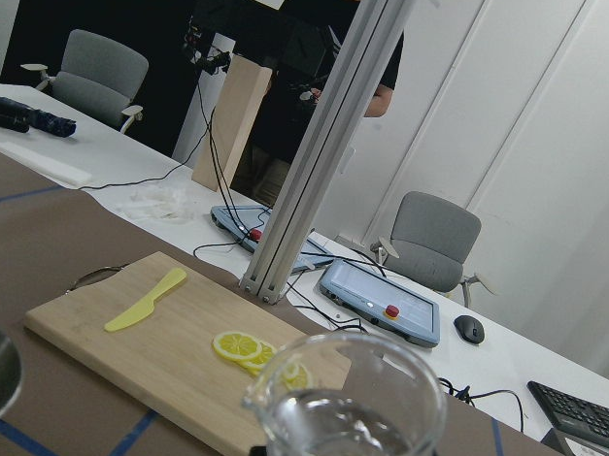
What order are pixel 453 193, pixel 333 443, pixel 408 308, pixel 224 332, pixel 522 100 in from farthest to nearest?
pixel 453 193
pixel 522 100
pixel 408 308
pixel 224 332
pixel 333 443

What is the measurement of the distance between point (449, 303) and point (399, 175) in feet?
4.21

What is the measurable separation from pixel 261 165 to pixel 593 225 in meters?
1.80

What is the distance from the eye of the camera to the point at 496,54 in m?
2.23

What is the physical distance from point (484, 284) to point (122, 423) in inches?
77.45

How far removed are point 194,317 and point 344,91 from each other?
0.35 m

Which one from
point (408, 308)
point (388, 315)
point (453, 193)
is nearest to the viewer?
point (388, 315)

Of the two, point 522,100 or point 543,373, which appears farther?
point 522,100

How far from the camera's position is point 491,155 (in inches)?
92.83

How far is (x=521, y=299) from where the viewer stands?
8.279 ft

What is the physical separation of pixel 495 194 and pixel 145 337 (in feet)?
7.44

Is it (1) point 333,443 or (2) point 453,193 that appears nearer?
(1) point 333,443

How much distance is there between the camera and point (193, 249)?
3.240 feet

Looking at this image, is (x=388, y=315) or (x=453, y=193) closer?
(x=388, y=315)

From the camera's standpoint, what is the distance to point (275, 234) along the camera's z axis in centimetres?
66.5

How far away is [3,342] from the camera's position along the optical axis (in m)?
0.19

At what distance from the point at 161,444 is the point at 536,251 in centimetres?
245.3

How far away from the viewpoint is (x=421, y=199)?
2.10 m

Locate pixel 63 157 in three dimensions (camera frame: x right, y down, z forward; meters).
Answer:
(-0.616, -0.180, 1.146)

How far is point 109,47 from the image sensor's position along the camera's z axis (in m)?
2.47

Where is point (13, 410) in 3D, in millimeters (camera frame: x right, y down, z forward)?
(-250, 157, 384)

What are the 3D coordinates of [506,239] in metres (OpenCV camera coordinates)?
(1.102, 0.061, 2.454)

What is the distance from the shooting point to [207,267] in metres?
0.72
